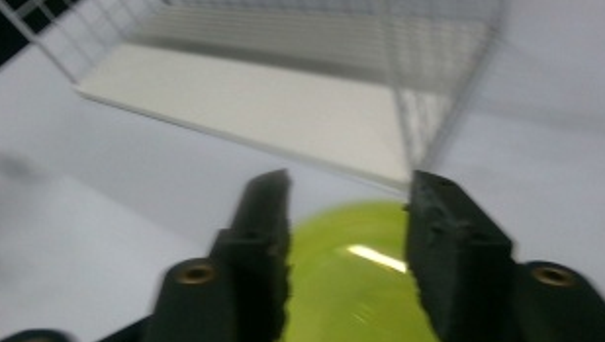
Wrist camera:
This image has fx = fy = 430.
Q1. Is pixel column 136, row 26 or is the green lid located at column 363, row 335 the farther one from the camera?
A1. pixel column 136, row 26

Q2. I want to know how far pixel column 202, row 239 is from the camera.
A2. about 0.292 metres

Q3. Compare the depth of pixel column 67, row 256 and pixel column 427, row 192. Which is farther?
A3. pixel column 67, row 256

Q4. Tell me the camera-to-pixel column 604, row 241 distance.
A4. about 0.210 metres

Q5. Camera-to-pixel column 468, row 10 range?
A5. about 0.350 metres

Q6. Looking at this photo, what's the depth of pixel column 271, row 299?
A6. about 0.076 metres

